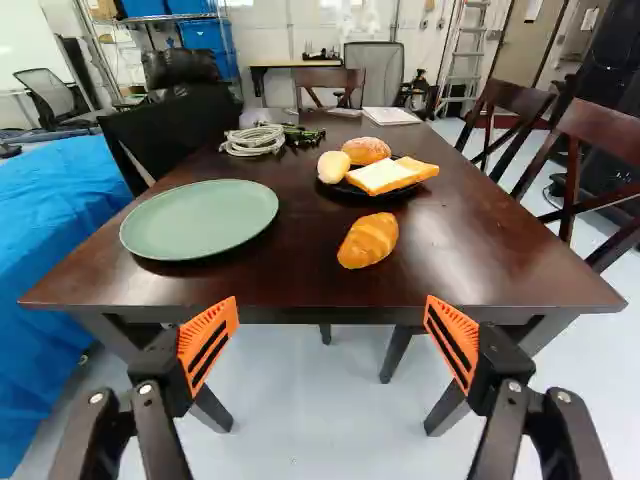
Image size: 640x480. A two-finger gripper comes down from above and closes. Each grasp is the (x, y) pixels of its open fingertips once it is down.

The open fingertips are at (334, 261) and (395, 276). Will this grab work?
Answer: No

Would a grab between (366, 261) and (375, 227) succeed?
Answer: No

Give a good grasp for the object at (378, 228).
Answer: [[344, 237], [399, 248]]

